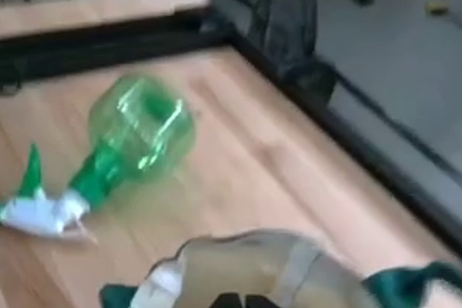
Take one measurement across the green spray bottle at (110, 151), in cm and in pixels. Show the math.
Actual span ≈ 17.5 cm
Opposite edges: (12, 228), (178, 98)
Span in the image = sqrt((178 - 12)^2 + (228 - 98)^2) = 211 px
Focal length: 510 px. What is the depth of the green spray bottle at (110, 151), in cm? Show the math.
Depth = focal length * actual span / span in the image = 510 * 17.5 / 211 = 42.3 cm
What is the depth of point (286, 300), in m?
0.26
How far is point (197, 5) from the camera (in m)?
0.70
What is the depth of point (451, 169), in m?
2.00
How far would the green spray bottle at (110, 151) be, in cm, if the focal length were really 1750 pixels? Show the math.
Depth = focal length * actual span / span in the image = 1750 * 17.5 / 211 = 145.1 cm
